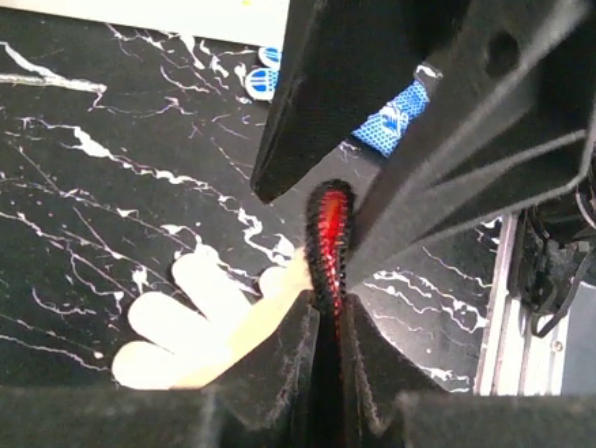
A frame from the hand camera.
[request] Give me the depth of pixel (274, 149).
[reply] About 0.169 m.
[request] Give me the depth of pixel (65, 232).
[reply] About 0.358 m.
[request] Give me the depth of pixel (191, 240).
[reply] About 0.389 m.
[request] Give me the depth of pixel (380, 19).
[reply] About 0.161 m.
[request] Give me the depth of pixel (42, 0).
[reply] About 0.384 m.
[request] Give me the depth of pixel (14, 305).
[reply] About 0.334 m.
